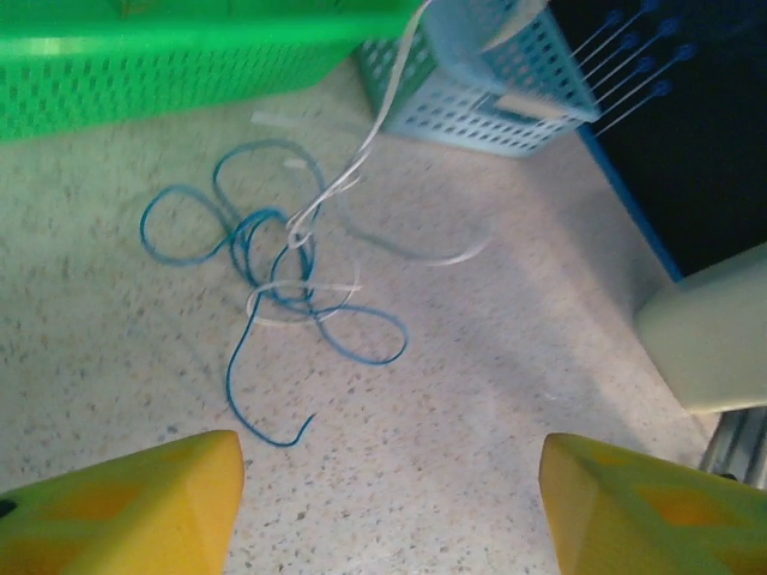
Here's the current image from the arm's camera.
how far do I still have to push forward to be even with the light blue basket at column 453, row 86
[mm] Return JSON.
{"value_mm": 298}
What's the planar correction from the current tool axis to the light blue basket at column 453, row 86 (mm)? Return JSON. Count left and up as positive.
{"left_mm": -44, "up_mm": 49}
